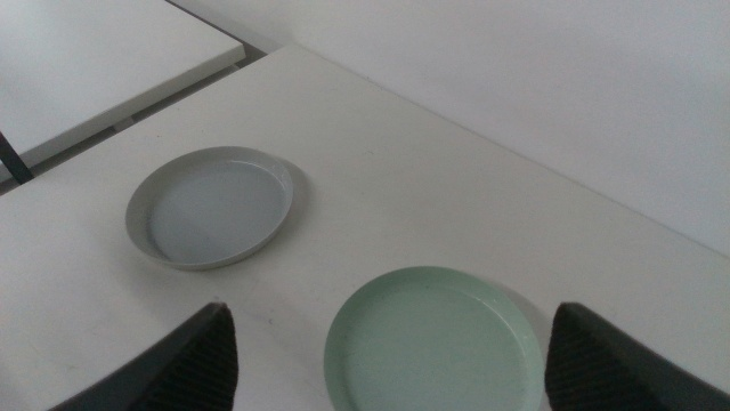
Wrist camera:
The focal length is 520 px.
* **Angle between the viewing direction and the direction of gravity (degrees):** 43
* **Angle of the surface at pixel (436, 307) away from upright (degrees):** 89
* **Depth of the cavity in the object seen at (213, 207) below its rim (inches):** 0.6
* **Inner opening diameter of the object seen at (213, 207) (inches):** 6.8
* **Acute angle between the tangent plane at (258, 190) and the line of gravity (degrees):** 89
